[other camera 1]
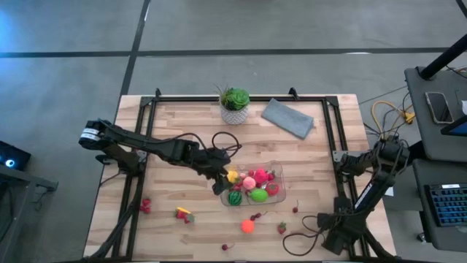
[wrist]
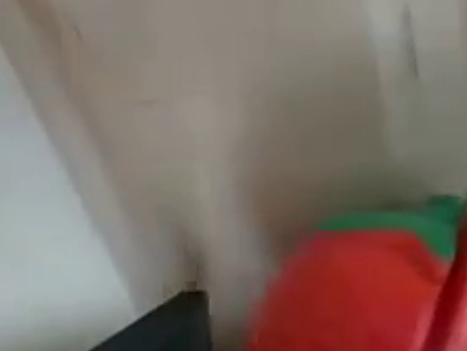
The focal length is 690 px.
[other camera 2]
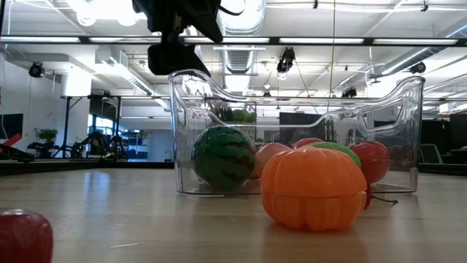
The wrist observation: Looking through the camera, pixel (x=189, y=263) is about 110 mm away.
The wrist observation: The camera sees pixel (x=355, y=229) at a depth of 83 mm.
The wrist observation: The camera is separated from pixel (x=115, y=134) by 95 mm.
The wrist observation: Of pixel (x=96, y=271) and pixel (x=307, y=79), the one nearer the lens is pixel (x=307, y=79).
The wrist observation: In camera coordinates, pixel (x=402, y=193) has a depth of 102 mm.
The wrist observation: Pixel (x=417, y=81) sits 90 mm from the camera.
